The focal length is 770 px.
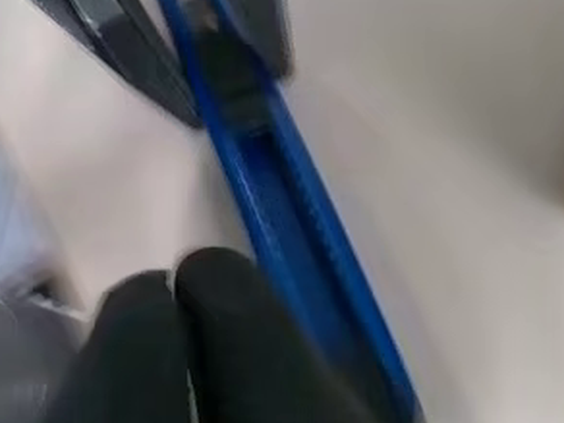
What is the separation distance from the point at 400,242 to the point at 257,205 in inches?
0.98

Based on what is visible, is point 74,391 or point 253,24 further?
point 253,24

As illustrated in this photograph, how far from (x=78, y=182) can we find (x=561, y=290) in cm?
9.0

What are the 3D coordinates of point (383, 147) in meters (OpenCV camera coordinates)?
(0.018, -0.012, 0.144)

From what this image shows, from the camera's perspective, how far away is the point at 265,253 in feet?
0.43

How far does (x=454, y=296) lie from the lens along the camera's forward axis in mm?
130

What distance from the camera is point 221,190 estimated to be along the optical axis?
0.477ft

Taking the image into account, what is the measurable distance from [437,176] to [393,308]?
0.084 ft

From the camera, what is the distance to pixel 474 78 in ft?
0.48

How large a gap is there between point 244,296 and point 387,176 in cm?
6.6

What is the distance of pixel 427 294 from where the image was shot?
13.1 cm

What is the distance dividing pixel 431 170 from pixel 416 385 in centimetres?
3.8

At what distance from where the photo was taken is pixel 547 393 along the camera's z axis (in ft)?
0.40

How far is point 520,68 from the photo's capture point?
0.15 m

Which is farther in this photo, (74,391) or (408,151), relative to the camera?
(408,151)

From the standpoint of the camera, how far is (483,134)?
0.14 m

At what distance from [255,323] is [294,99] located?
0.08 m

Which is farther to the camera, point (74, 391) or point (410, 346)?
point (410, 346)

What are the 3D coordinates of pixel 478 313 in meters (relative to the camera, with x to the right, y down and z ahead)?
(0.031, 0.016, 0.128)

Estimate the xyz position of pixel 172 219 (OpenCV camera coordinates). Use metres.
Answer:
(-0.021, 0.001, 0.144)

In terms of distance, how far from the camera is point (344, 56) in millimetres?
155
